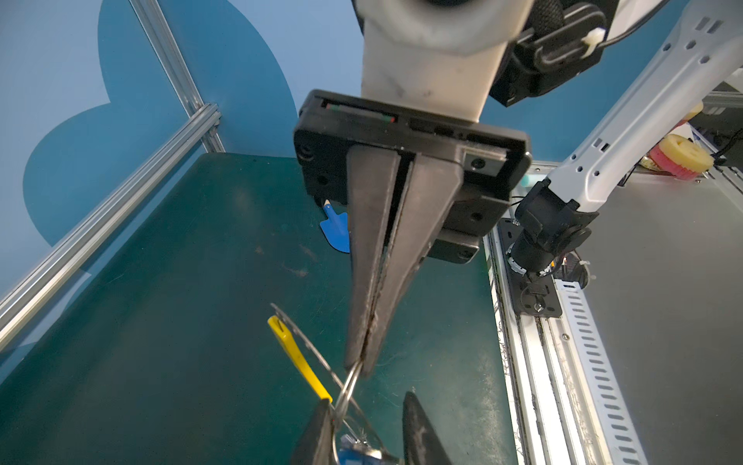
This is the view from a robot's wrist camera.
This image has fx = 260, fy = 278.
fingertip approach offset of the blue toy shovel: 41.0 cm
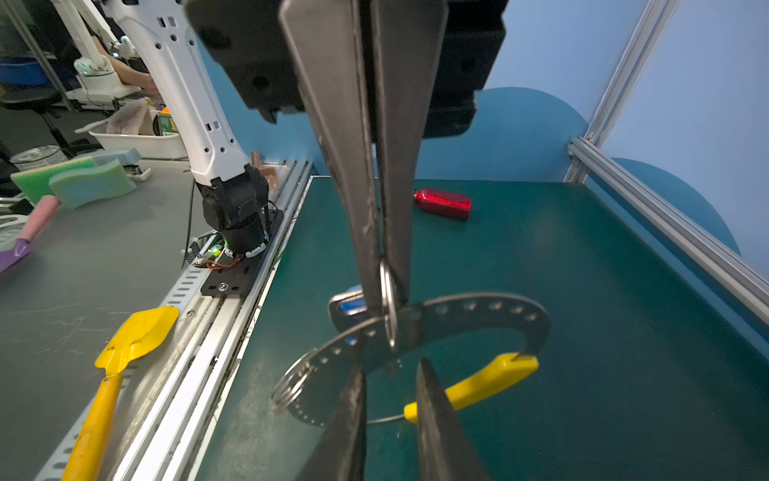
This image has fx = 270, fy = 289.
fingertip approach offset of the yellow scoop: 18.8 cm
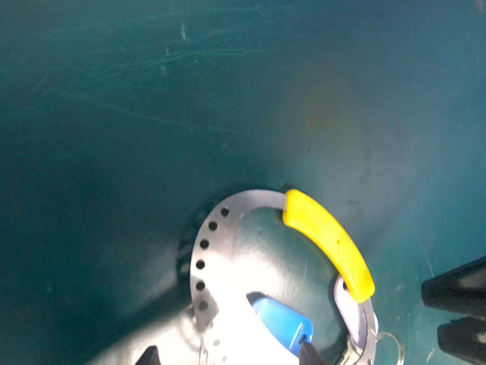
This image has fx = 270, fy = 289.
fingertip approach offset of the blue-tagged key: 3.0 cm
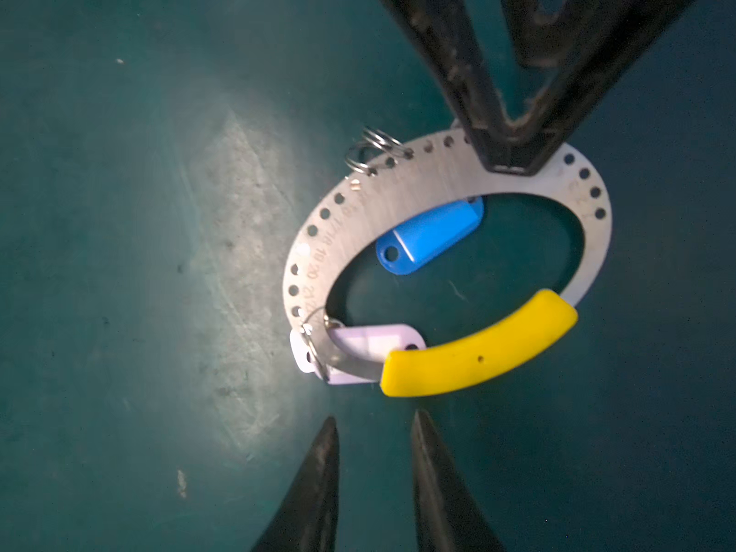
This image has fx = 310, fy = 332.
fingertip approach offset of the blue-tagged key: 5.2 cm
